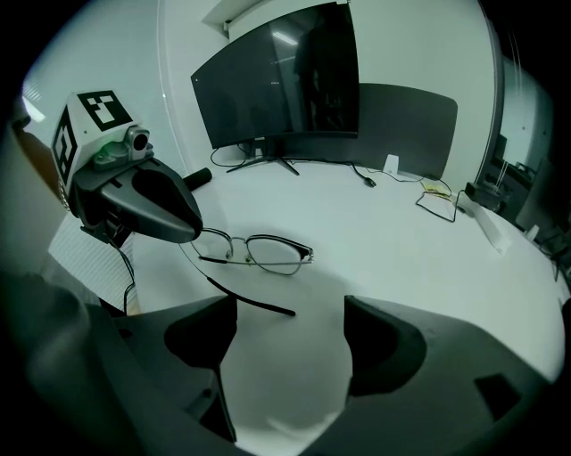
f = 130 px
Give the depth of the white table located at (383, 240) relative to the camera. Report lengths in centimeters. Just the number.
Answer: 16.6
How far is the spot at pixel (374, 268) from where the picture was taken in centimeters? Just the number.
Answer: 13.8
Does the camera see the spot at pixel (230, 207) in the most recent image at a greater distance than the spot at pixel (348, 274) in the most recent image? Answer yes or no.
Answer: Yes
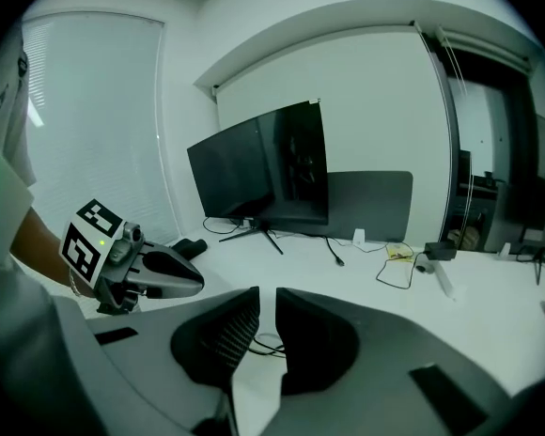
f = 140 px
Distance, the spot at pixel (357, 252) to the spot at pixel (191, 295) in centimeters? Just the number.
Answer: 48.4
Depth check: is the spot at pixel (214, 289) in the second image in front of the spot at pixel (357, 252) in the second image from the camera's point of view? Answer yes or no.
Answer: Yes
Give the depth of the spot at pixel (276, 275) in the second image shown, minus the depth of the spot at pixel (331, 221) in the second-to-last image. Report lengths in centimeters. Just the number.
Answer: 19.0
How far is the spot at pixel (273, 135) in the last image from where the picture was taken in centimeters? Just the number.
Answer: 40.6
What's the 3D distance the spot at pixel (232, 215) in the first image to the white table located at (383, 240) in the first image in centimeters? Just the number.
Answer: 26.6
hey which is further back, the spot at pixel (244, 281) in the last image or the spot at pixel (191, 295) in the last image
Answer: spot at pixel (244, 281) in the last image
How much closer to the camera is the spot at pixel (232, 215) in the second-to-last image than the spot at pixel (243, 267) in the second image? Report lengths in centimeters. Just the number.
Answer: 19.4
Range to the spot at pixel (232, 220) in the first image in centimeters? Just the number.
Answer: 24.8
